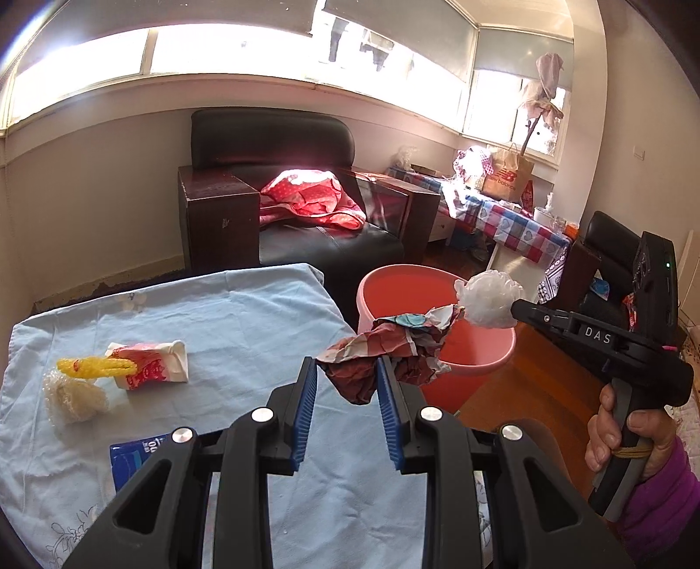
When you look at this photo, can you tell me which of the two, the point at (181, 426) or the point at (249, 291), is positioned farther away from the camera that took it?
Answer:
The point at (249, 291).
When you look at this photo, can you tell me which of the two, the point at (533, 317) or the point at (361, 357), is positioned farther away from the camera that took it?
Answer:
The point at (533, 317).
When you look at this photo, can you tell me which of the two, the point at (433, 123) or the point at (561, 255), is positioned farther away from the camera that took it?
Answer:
The point at (433, 123).
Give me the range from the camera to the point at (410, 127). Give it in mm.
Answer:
Around 1623 mm.
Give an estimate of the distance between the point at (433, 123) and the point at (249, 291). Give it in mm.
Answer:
Around 2058 mm.
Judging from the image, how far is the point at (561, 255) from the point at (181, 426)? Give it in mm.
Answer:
Around 1560 mm.
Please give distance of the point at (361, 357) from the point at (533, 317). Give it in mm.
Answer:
Around 162 mm.
